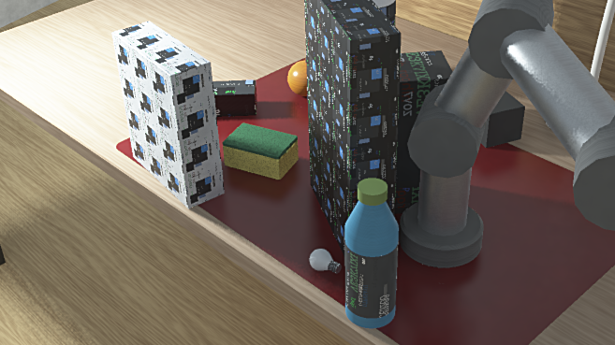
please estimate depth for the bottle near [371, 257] 33.0 in from the camera.
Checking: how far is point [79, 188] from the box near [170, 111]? 64.9 in
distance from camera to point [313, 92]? Depth: 39.6 in.
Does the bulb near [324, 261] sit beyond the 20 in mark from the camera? yes
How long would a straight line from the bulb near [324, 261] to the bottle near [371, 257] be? Estimated: 5.1 in.
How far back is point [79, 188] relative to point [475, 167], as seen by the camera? 55.7 in farther.
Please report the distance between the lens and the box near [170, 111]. 39.7 in from the camera.
